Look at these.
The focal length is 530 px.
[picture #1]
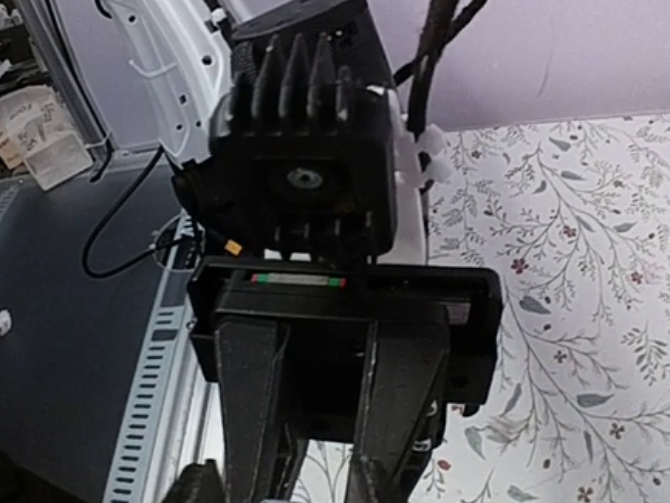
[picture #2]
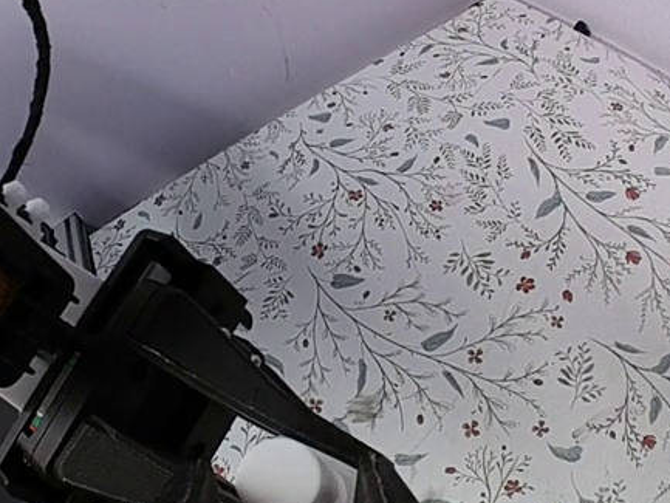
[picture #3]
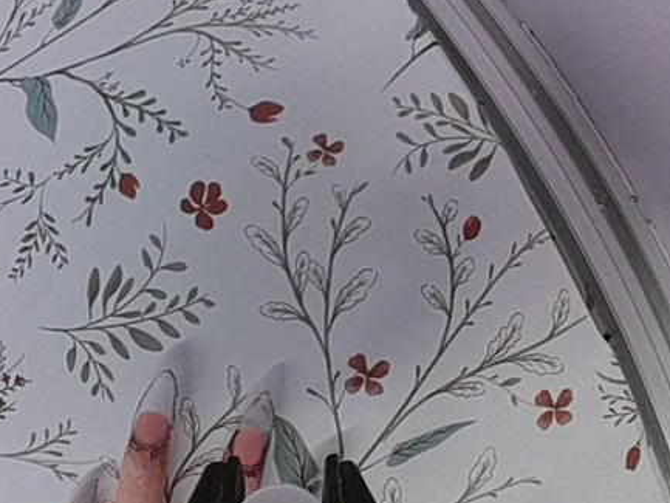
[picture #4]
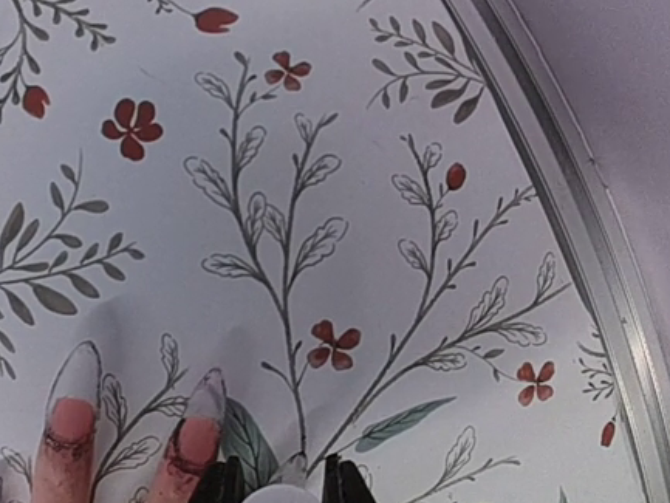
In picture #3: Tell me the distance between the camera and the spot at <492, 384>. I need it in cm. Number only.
15.9
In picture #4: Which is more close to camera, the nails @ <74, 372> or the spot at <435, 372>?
nails @ <74, 372>
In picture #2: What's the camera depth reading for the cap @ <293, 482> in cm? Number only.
10.0
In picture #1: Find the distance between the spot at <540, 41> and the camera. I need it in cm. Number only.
63.8
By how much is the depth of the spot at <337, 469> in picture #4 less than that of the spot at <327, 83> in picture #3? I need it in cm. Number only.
10.0
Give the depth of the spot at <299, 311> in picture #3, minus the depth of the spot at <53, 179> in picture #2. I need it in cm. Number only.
-47.9
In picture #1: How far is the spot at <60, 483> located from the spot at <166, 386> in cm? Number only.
14.5
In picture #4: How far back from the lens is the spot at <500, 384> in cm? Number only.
14.4
